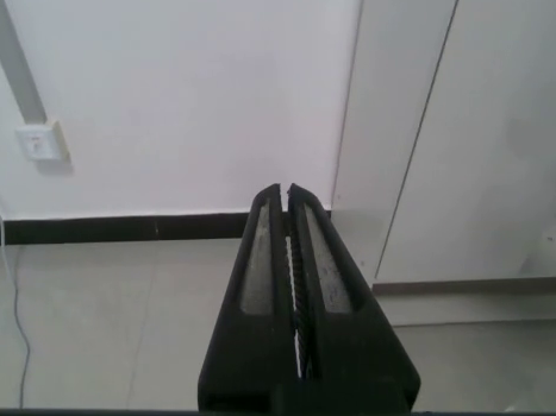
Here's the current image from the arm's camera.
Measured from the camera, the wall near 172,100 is 57.7 cm away.
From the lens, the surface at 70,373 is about 54.4 cm away.
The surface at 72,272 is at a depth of 65.7 cm.
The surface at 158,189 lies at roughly 66.3 cm from the camera.
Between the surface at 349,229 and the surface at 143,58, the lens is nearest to the surface at 143,58.
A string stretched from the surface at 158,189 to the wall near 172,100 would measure 16.3 cm.
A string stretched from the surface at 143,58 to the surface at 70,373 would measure 46.8 cm.
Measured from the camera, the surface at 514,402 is 58.4 cm away.
